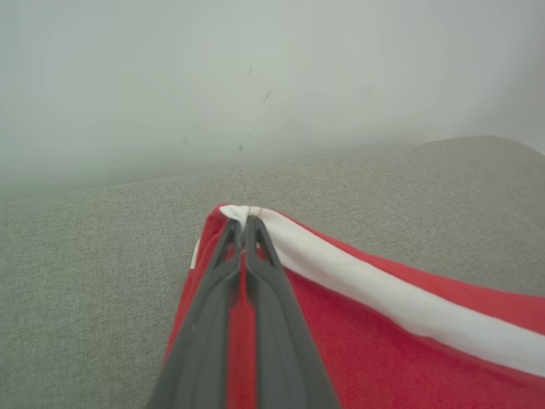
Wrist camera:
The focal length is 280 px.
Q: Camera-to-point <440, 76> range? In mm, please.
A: 499 millimetres
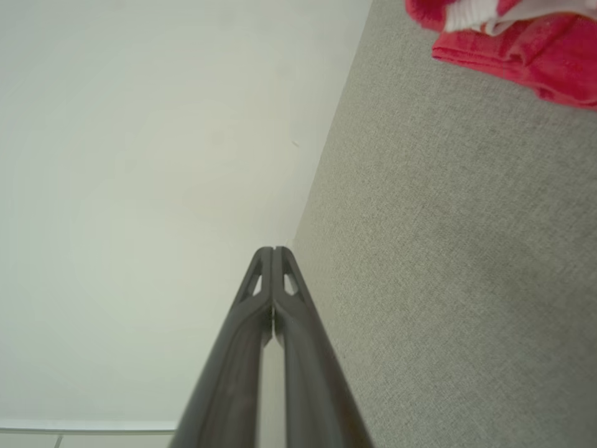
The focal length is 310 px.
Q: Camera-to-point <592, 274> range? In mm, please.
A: 105 millimetres
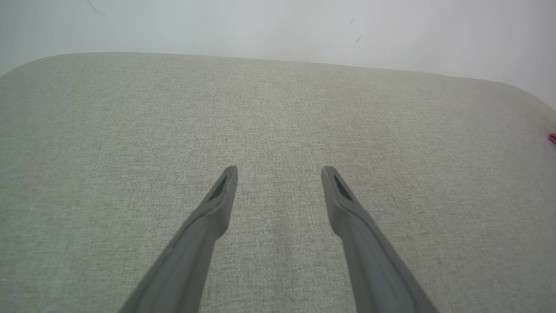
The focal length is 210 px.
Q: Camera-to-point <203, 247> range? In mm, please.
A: 72 millimetres
